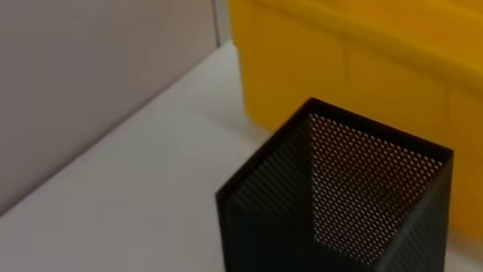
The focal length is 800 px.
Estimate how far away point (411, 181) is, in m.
0.35
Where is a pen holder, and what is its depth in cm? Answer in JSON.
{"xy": [339, 235], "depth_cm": 39.9}
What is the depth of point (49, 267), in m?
0.43
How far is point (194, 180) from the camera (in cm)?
47.8
